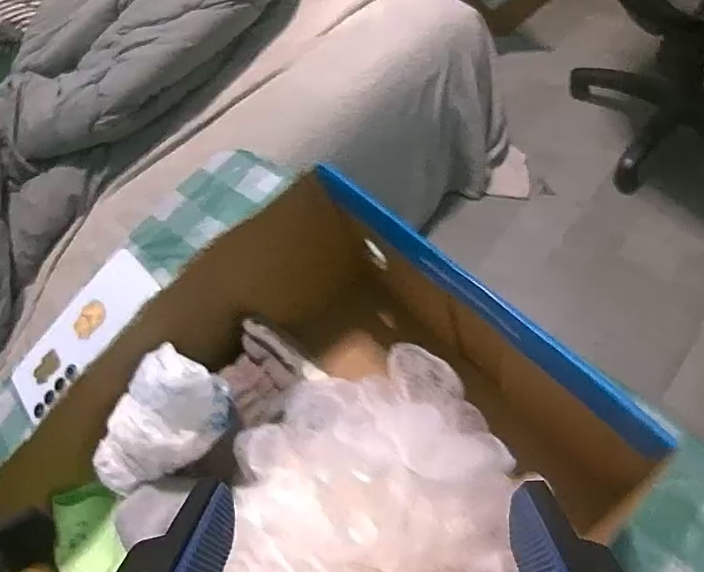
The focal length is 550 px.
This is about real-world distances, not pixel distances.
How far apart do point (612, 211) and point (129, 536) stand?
119.8 centimetres

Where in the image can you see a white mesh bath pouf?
(358, 543)

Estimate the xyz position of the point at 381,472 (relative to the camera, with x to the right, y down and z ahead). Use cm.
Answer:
(1.0, 6.6, 18.7)

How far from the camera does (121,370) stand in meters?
0.279

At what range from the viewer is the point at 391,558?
0.596 feet

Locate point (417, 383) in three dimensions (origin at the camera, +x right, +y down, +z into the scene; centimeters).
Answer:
(3.0, 4.5, 25.1)

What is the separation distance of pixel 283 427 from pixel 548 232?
3.547 feet

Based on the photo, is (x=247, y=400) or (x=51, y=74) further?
(x=51, y=74)

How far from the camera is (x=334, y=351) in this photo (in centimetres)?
34.5

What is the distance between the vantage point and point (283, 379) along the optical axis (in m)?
0.284

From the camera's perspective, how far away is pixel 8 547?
0.123 metres

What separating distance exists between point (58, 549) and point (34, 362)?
0.189 metres

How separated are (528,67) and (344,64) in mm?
798

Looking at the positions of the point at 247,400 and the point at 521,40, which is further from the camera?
the point at 521,40

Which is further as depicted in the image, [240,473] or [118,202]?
[118,202]

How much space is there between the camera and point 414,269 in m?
0.279

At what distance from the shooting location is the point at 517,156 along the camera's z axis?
128.2 centimetres

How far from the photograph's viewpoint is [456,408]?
0.232m
